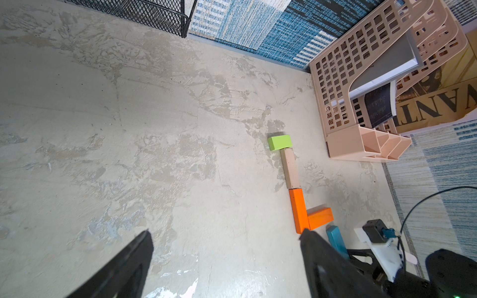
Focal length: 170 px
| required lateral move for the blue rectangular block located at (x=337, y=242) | right |
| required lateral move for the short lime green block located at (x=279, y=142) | right |
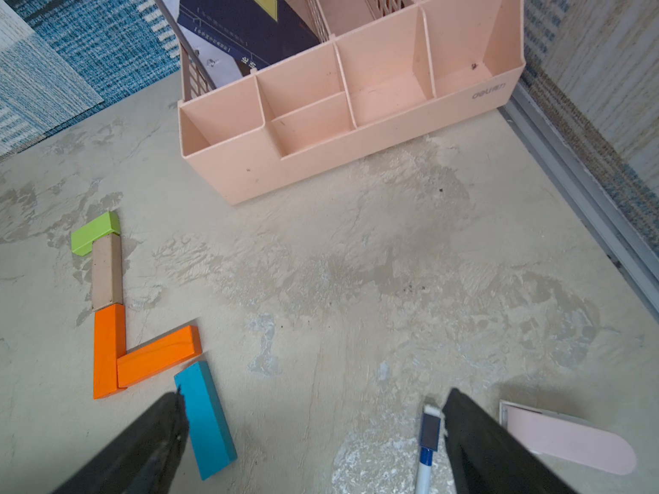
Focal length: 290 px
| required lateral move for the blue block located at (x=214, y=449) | left |
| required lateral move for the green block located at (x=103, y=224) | left |
